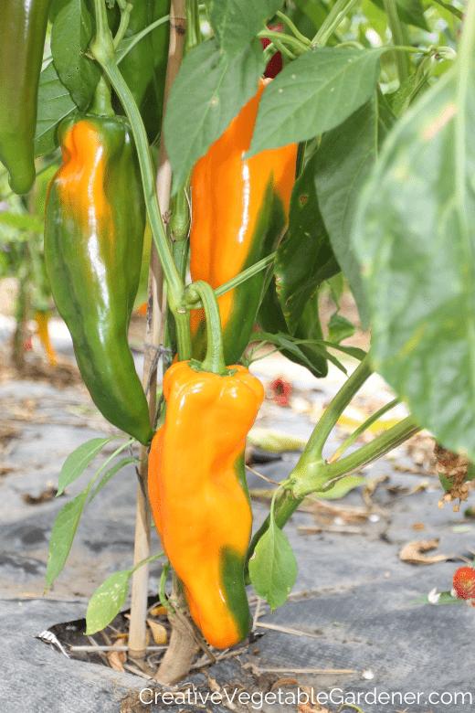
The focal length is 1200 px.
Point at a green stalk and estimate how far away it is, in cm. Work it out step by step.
Location: (332, 474)
Edges: (248, 551), (414, 421)
Size in pixels = √((414 − 248)² + (551 − 421)²) = 211 px
Actual size ≈ 12.1 cm
Distance = focal length × actual size / size in pixels = 1200 × 12.1 / 211 = 68.8 cm
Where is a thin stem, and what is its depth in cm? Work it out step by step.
Location: (149, 197)
Edges: (97, 0), (187, 356)
Size in pixels = √((187 − 97)² + (356 − 0)²) = 367 px
Actual size ≈ 20.1 cm
Distance = focal length × actual size / size in pixels = 1200 × 20.1 / 367 = 65.7 cm
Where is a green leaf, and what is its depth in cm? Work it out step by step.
Location: (346, 186)
Edges: (357, 110), (363, 322)
Size in pixels = √((363 − 357)² + (322 − 110)²) = 212 px
Actual size ≈ 10.6 cm
Distance = focal length × actual size / size in pixels = 1200 × 10.6 / 212 = 60.0 cm
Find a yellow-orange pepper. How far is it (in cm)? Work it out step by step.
Location: (205, 493)
Edges: (197, 367), (216, 646)
Size in pixels = √((216 − 197)² + (646 − 367)²) = 280 px
Actual size ≈ 16.0 cm
Distance = focal length × actual size / size in pixels = 1200 × 16.0 / 280 = 68.6 cm
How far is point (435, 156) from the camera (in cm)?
47.3
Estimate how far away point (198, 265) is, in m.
0.715
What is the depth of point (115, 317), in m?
0.688
